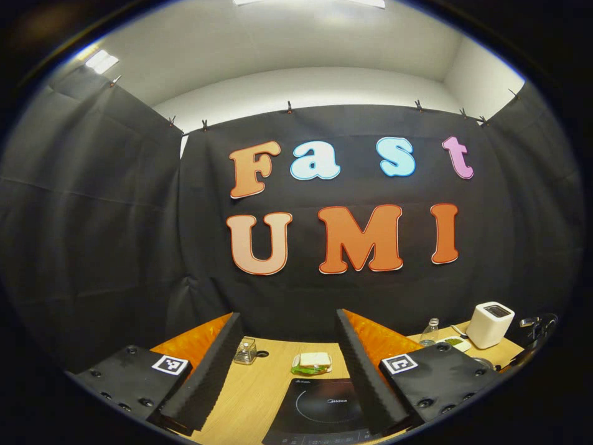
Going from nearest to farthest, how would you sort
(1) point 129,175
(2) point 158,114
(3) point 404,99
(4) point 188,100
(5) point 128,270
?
(5) point 128,270 → (1) point 129,175 → (2) point 158,114 → (3) point 404,99 → (4) point 188,100

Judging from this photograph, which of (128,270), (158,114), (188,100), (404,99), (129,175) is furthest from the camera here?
(188,100)

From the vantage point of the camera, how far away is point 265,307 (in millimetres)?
777

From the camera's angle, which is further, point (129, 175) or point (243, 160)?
point (243, 160)

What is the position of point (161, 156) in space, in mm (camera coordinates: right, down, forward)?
(-701, -398, 799)

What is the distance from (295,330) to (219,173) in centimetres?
91.8

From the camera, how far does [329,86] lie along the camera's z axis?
5.478 ft

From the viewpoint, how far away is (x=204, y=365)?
6.4cm

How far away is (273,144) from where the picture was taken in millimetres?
888

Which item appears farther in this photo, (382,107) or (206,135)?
(206,135)

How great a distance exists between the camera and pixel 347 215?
746 millimetres

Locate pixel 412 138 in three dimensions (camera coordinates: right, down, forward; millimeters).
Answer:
(576, -463, 757)

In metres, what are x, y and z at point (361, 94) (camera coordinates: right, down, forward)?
(0.711, -1.529, 1.574)

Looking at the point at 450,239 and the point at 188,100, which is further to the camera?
the point at 188,100

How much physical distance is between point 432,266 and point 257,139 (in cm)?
106.3

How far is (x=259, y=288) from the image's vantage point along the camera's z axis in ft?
2.60

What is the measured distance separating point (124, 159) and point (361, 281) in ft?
3.71

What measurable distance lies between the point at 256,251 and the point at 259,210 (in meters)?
0.20

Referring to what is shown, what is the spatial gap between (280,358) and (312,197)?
0.73m

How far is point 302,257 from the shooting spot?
766 millimetres

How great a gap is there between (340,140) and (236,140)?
0.55 metres

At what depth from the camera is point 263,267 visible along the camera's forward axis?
793mm

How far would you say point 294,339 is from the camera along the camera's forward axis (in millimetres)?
730
